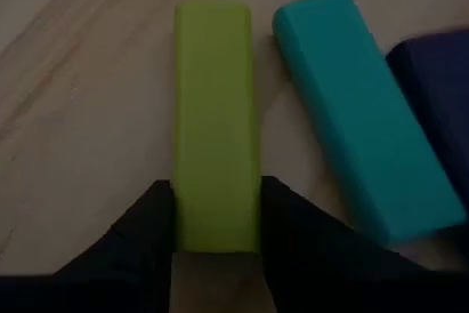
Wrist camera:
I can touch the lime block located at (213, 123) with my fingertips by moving 0.2 centimeters left, 2.4 centimeters up and 0.2 centimeters back.
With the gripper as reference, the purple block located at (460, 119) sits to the right.
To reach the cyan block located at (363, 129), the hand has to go right.
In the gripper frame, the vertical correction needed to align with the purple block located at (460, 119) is 2.7 centimeters up.
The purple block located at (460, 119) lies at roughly 9.3 centimeters from the camera.
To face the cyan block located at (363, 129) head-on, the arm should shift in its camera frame up.
